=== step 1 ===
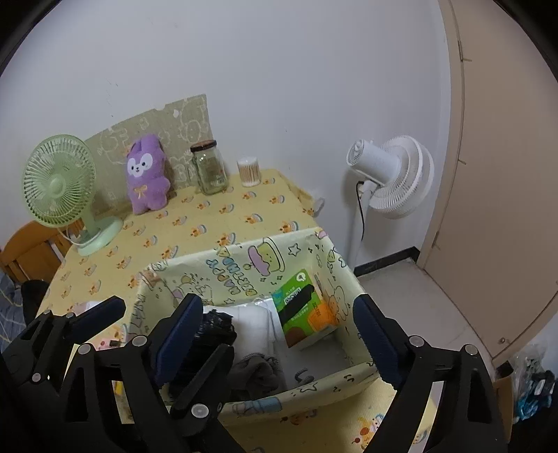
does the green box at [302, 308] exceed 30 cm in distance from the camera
No

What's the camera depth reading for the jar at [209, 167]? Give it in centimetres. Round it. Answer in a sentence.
Relative to the camera, the jar at [209, 167] sits at a depth of 51 cm.

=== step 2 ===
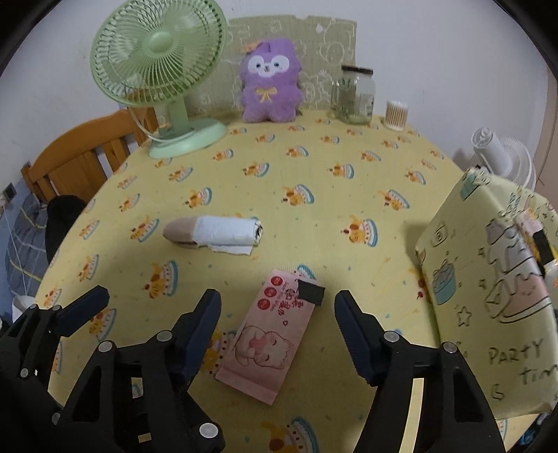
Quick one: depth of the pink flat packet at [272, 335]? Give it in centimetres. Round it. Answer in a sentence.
In camera coordinates, the pink flat packet at [272, 335] has a depth of 13 cm.

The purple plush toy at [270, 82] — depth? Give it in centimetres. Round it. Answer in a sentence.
Judging by eye, the purple plush toy at [270, 82] is 36 cm from the camera.

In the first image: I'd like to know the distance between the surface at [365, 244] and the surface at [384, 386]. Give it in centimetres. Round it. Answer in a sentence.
Between the surface at [365, 244] and the surface at [384, 386], the distance is 94 cm.

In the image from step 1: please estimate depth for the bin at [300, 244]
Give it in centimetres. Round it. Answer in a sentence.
The distance from the camera to the bin at [300, 244] is 22 cm.

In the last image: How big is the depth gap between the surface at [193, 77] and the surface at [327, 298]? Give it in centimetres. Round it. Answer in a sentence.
Seen from the camera, the surface at [193, 77] lies further off than the surface at [327, 298] by about 10 cm.

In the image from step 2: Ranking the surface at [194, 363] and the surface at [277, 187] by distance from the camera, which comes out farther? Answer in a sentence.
Between the surface at [194, 363] and the surface at [277, 187], the one lying at greater depth is the surface at [277, 187].

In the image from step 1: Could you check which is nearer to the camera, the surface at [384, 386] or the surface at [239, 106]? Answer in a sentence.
Comparing the surface at [384, 386] with the surface at [239, 106], the nearer to the camera is the surface at [384, 386].

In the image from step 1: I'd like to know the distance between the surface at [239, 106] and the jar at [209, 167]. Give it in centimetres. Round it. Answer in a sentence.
A straight line from the surface at [239, 106] to the jar at [209, 167] would be 21 cm long.

